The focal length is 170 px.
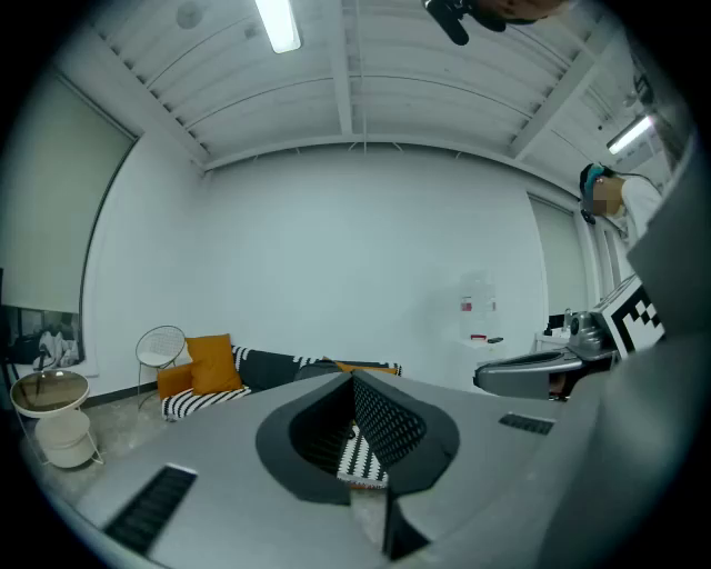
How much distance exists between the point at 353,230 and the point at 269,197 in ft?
3.204

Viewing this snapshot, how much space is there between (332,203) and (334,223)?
0.211 m

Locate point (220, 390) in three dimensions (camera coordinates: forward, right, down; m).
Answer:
(0.917, -1.003, 0.783)

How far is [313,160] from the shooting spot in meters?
1.517

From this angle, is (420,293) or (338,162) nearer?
(420,293)

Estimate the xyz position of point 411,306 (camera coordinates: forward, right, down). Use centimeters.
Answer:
(126.4, 43.3, 16.4)

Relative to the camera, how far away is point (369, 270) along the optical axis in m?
1.322

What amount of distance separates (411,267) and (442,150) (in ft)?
4.815

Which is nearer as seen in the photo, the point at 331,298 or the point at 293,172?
the point at 331,298

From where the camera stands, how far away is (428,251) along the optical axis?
4.304 feet

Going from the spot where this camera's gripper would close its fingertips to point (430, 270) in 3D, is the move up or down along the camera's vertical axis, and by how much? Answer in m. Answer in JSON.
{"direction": "up", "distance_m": 0.172}

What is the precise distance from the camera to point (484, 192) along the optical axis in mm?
1356

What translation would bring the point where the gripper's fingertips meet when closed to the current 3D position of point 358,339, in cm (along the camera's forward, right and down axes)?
(114.6, 0.9, 36.6)

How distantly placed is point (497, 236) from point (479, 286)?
739 mm

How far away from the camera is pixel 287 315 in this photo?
1315 mm

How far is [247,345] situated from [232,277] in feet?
2.142

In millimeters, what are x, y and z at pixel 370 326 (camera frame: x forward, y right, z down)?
(1264, 111, 316)

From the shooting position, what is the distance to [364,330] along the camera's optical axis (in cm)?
126.2

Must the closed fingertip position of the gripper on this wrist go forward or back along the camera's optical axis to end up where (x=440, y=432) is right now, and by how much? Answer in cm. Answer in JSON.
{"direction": "back", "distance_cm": 6.5}

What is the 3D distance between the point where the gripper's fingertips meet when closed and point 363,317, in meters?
1.184

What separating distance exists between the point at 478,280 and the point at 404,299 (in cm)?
55.7

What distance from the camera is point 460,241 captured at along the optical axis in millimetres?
1306

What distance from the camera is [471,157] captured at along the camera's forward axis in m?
1.426

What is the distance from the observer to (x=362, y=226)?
1.376 m

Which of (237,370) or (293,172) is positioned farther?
(293,172)
